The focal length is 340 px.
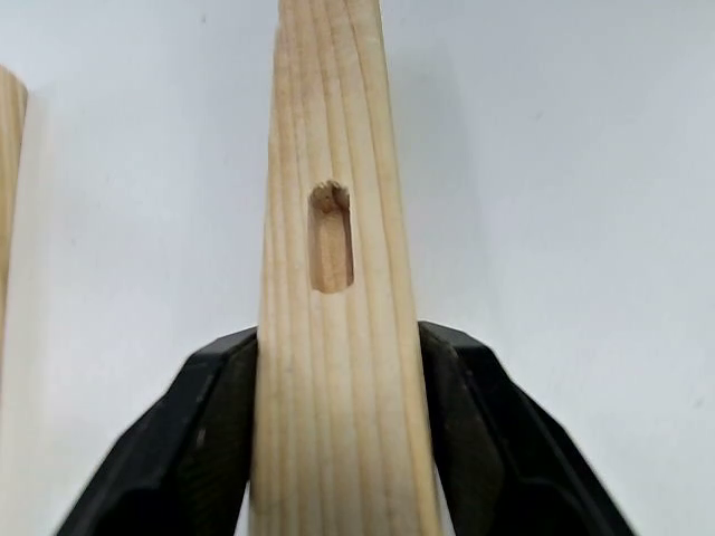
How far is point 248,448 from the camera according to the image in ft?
0.256

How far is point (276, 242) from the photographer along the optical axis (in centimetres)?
9.3

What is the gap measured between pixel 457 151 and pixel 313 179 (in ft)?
0.187

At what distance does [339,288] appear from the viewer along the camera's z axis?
9.2 centimetres

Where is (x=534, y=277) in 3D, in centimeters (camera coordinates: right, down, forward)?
(5.6, -0.6, 10.3)

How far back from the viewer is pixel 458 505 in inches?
2.60

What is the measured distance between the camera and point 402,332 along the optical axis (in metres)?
0.078

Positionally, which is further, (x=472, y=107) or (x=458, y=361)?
(x=472, y=107)

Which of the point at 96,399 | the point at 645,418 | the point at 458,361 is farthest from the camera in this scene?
the point at 96,399

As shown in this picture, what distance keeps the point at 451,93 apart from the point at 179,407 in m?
0.138

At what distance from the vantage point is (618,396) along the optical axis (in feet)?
0.294

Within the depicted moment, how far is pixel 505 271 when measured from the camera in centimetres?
10.4

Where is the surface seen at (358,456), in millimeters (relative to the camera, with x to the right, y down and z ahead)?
(2, 33, 72)

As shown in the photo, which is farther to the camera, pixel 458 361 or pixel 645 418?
pixel 645 418

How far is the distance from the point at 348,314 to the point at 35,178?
0.170m

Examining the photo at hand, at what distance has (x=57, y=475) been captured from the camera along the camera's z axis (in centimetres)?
10.8

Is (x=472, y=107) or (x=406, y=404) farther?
(x=472, y=107)

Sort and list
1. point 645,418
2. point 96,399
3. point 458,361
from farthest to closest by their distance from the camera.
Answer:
point 96,399 > point 645,418 > point 458,361

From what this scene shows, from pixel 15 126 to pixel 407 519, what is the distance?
235 mm

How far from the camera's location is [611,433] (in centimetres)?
8.7

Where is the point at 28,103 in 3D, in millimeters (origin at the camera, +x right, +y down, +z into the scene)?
(-166, -101, 171)

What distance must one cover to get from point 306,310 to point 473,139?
0.089m
